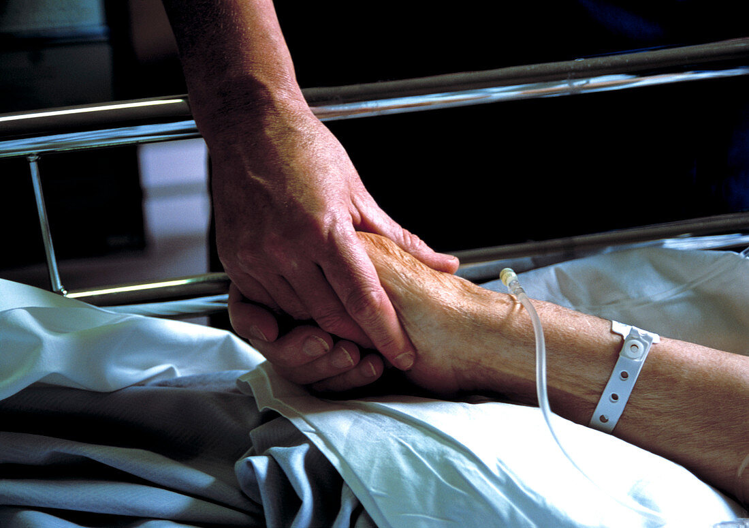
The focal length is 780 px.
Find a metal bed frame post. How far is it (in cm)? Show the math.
Pixel: (44, 226)
Endpoints: (30, 154), (58, 292)
Apparent size = √((58 - 30)² + (292 - 154)²) = 141 px
Physical size ≈ 10.9 cm
Distance from the camera = focal length × physical size / apparent size = 780 × 10.9 / 141 = 60.3 cm
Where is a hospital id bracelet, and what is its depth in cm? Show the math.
Pixel: (622, 375)
Endpoints: (601, 430), (641, 330)
Apparent size = √((641 - 601)² + (430 - 330)²) = 108 px
Physical size ≈ 7.3 cm
Distance from the camera = focal length × physical size / apparent size = 780 × 7.3 / 108 = 52.7 cm
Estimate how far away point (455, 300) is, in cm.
56.5
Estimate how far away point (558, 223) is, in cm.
81.7
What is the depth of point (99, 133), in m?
0.608
